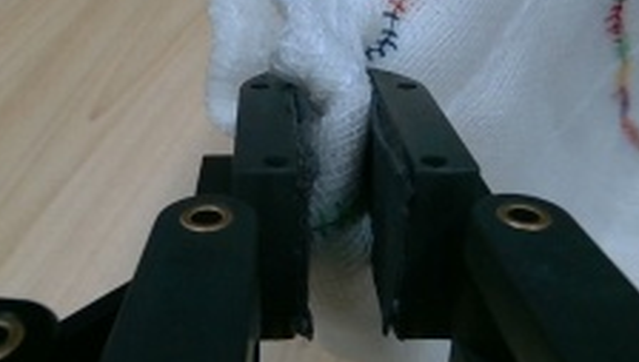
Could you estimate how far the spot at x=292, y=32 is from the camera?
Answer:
89 millimetres.
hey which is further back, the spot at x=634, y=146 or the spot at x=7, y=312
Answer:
The spot at x=634, y=146.
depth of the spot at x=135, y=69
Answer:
239 millimetres.
